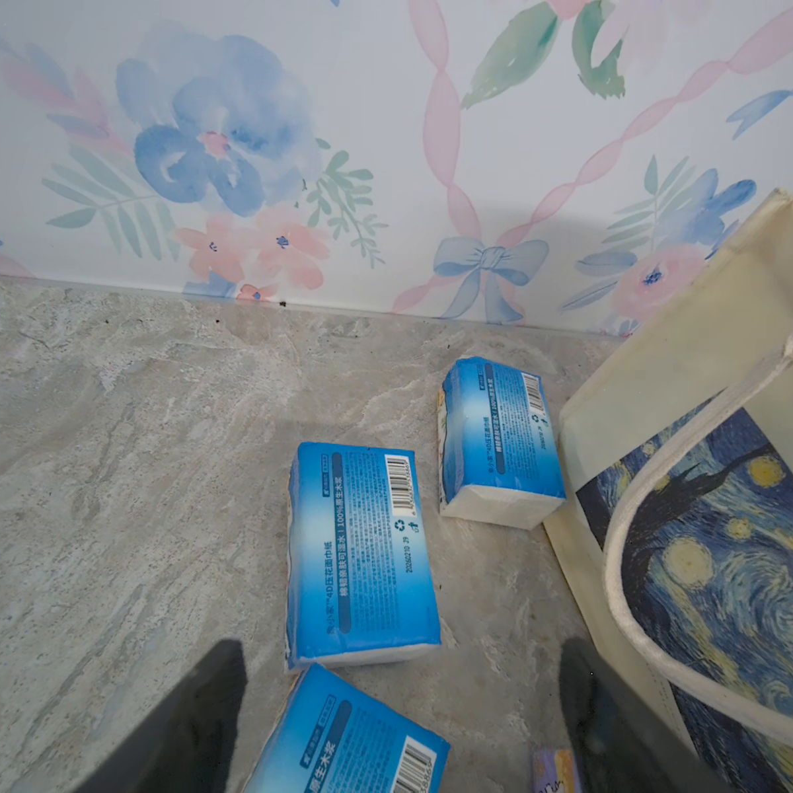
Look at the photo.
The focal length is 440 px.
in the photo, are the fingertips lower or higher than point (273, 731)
higher
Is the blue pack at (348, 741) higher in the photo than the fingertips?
no
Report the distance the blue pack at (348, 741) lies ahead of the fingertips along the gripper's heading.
around 6.9 centimetres
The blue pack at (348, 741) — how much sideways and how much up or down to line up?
2.9 centimetres left / 16.2 centimetres down
